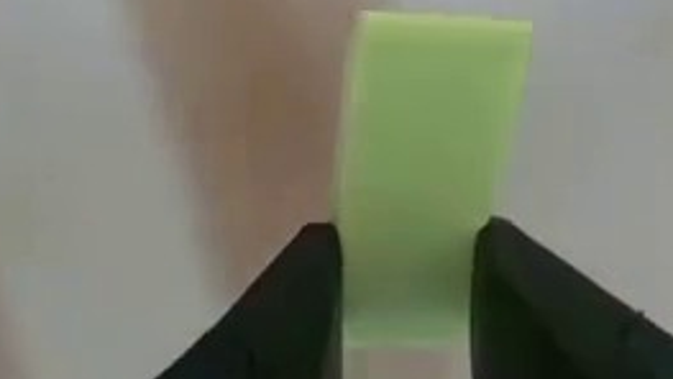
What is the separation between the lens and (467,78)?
91 millimetres

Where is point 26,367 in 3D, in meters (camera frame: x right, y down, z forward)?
(-0.053, 0.030, 0.143)

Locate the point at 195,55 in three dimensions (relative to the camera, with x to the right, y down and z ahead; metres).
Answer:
(-0.023, -0.022, 0.133)

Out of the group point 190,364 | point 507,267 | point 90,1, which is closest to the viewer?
point 190,364

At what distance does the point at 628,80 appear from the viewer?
0.469 feet

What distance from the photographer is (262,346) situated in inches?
2.76

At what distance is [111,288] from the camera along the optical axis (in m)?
0.141

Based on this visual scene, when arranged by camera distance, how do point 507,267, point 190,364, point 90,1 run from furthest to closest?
point 90,1
point 507,267
point 190,364

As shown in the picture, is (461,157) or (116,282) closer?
(461,157)

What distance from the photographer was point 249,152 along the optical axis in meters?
0.138

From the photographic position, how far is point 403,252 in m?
0.098

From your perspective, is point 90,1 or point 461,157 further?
point 90,1

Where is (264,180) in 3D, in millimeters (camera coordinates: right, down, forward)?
(-12, -2, 140)

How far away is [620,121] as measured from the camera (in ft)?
0.474

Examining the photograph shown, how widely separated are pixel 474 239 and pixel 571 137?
0.170 ft

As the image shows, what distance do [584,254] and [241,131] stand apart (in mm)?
64

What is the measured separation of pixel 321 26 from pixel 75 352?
6.9cm

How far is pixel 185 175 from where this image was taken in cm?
13.8

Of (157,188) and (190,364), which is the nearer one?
(190,364)

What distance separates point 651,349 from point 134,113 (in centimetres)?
9.0

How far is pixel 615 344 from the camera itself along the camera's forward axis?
0.072 m

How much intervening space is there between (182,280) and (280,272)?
5.9cm
